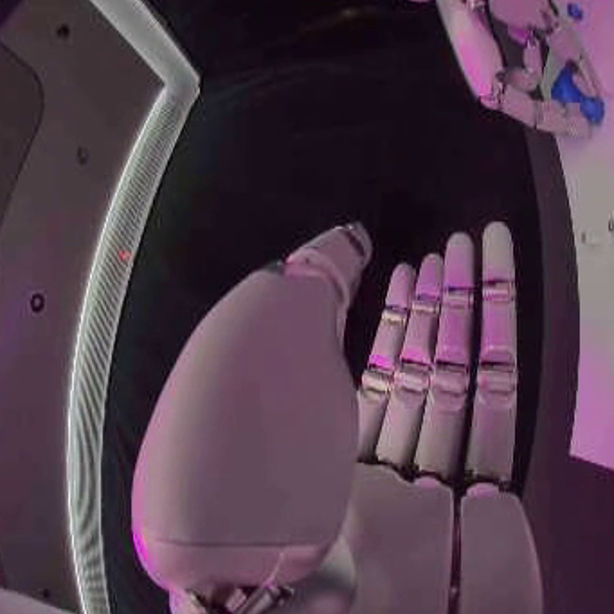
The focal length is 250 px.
> Determine the distance from the point at (128, 265) to the point at (125, 209). Answer in millimetres. No need to be exact.
Looks like 237 millimeters.
> what is distance of the point at (112, 308) to the camera
Answer in millimetres. No need to be exact.
The camera is 947 millimeters from the point at (112, 308).
> between the point at (128, 265) and the point at (162, 99) which is further from camera
The point at (162, 99), by depth.
> Under 620 millimeters from the camera, the point at (125, 209)?
No.
> Between the point at (128, 247) and the point at (112, 308), how far is it, in millimetres? No need to be exact.
Somewhere around 250 millimeters.
